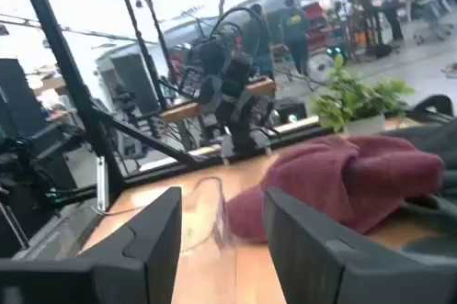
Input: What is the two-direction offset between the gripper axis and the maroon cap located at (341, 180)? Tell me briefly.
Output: You'd move 173 millimetres to the right and 100 millimetres down.
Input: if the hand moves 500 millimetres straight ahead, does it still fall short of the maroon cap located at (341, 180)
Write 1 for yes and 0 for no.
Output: 0
